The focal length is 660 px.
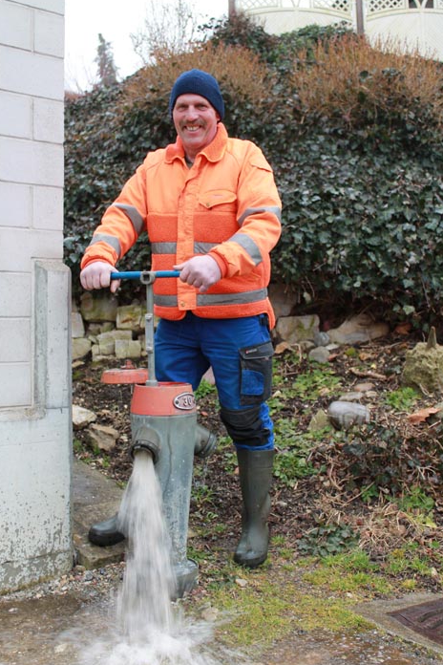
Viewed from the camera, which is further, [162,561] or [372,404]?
[372,404]

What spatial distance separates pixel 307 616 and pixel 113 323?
11.5 ft

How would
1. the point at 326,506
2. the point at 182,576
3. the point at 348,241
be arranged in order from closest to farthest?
the point at 182,576, the point at 326,506, the point at 348,241

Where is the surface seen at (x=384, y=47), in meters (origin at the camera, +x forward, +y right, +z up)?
(7.05, 1.73, 3.03)

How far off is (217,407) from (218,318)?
6.21 ft

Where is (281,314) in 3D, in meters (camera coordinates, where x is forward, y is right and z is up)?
(5.30, 0.48, 0.14)

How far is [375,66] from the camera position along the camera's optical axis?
232 inches

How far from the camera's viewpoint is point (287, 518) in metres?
3.14

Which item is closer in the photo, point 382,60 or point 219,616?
point 219,616

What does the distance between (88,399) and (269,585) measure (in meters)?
2.46

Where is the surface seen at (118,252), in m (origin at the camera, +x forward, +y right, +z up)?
(2.53, -0.39, 0.30)

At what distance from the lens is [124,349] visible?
5.20 m

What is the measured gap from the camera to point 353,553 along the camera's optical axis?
277 centimetres

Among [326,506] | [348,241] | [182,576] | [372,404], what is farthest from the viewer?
[348,241]

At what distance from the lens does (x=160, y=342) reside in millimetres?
2749

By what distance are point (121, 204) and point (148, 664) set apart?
165 centimetres

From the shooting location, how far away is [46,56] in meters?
2.50

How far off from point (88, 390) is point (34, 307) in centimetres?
238

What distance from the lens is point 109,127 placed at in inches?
258

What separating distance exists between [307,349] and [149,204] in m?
2.66

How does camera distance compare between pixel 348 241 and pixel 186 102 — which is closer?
pixel 186 102

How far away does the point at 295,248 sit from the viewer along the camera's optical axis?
4.93 m

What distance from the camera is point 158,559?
228 cm
